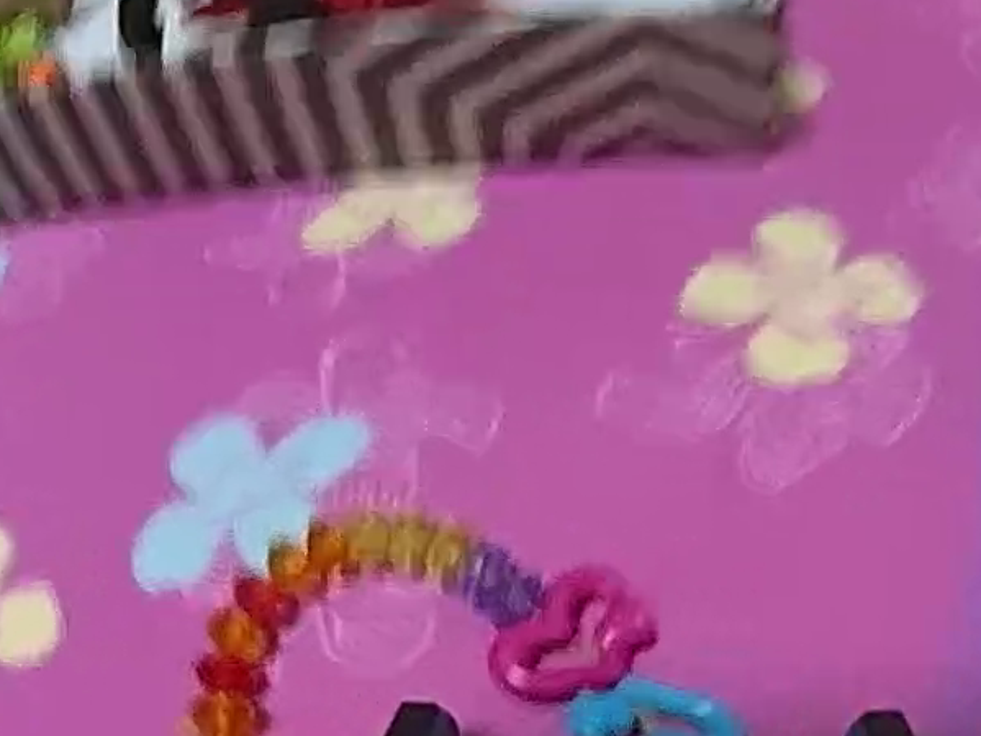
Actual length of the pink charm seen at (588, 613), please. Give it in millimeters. about 22 millimeters
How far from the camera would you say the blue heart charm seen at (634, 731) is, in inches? about 5.2 inches
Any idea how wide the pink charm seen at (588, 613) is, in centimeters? about 1.5 centimeters
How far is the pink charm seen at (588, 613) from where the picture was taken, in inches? about 5.6 inches
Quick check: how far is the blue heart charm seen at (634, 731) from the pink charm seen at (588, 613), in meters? about 0.019 meters
